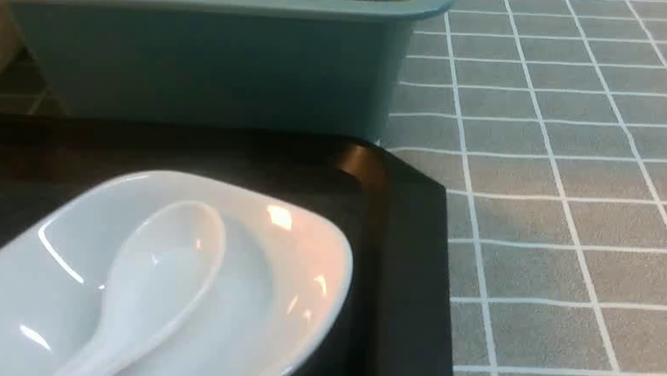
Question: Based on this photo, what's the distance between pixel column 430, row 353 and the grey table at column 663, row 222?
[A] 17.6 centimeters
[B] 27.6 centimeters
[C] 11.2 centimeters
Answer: [A] 17.6 centimeters

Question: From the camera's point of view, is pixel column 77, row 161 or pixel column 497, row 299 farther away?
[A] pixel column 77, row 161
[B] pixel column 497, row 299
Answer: [A] pixel column 77, row 161

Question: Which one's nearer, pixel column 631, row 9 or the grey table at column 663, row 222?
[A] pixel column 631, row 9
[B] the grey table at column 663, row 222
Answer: [B] the grey table at column 663, row 222

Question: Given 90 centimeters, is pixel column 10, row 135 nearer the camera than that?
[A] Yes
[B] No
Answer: [A] Yes

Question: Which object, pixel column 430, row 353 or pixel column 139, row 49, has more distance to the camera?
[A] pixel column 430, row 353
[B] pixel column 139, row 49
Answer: [B] pixel column 139, row 49

